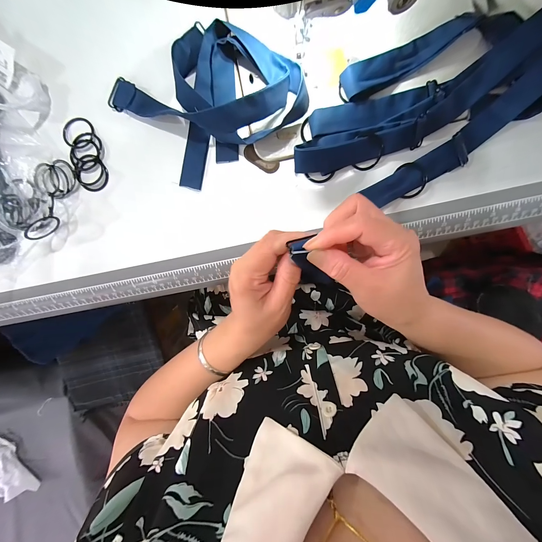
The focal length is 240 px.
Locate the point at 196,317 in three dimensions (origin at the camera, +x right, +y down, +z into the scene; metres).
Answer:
(-0.140, 0.088, 0.444)

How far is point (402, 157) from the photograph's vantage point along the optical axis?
0.797ft

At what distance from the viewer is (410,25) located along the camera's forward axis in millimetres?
235

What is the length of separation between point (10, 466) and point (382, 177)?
1.027 meters

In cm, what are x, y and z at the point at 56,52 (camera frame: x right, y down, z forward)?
(-24.1, -24.5, 26.5)

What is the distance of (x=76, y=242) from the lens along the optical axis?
27.3 centimetres

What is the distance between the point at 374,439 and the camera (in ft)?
0.556

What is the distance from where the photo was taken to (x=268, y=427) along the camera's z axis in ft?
0.625

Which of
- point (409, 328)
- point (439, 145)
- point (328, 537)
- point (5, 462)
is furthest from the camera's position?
point (5, 462)

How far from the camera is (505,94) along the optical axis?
0.743 feet

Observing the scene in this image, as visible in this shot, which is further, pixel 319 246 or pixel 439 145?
pixel 439 145

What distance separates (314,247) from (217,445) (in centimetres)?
17.4

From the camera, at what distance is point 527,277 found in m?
0.535

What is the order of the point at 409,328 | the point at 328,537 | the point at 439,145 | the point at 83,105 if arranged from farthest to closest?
the point at 83,105
the point at 439,145
the point at 409,328
the point at 328,537

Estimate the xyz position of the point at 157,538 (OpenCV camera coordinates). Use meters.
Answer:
(-0.066, 0.157, 0.138)

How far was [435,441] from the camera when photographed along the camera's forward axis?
0.540 ft

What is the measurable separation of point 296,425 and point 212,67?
0.351 m

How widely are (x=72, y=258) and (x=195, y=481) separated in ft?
0.868

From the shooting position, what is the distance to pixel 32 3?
26.7cm

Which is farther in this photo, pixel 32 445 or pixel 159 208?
pixel 32 445

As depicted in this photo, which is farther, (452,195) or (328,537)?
(452,195)

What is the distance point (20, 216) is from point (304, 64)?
13.84 inches

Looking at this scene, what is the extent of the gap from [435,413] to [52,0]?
567 millimetres
